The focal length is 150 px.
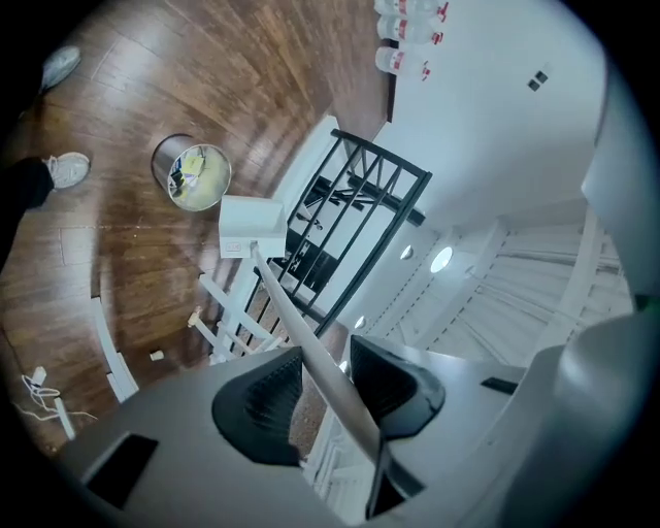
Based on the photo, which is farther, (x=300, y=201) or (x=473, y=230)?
(x=473, y=230)

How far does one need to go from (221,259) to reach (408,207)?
1414 millimetres

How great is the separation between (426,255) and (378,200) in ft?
16.53

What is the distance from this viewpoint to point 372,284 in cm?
567.2

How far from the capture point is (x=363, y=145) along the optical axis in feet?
3.30

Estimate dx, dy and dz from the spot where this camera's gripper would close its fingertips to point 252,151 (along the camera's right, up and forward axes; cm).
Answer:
(-45.7, 69.2, 62.8)

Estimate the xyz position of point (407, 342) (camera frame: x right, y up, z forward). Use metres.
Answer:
(1.846, -1.941, 3.200)

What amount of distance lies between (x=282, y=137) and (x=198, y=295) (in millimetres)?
1280

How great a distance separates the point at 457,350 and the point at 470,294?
3.935 ft

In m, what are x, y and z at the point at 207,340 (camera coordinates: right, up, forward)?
(-1.314, -0.866, 1.317)

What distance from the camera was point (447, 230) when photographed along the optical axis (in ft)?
13.43

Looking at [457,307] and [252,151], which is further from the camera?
[457,307]

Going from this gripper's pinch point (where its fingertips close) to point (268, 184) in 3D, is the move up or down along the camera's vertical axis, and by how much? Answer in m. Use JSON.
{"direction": "up", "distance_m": 0.612}

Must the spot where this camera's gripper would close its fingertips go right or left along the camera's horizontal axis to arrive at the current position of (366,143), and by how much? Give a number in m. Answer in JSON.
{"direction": "right", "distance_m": 0.271}

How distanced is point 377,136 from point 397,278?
14.825ft

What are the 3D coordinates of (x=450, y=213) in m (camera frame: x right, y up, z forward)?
(3.003, 1.172, 3.227)

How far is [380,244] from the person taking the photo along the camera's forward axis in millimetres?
1068

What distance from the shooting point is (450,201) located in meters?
2.80

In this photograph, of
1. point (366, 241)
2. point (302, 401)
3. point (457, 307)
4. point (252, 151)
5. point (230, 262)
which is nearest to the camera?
point (252, 151)

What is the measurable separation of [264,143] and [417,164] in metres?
2.96

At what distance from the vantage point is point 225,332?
1334 millimetres

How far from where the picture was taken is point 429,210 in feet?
12.69

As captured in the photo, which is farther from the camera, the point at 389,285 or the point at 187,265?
the point at 389,285

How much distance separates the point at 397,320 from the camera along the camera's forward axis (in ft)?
14.27

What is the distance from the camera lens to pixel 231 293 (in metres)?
1.31

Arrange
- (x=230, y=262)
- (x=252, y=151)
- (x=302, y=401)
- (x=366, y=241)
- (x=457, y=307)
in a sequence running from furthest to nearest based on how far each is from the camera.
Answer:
(x=366, y=241) > (x=302, y=401) > (x=457, y=307) > (x=230, y=262) > (x=252, y=151)

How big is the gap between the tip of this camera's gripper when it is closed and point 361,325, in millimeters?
5574
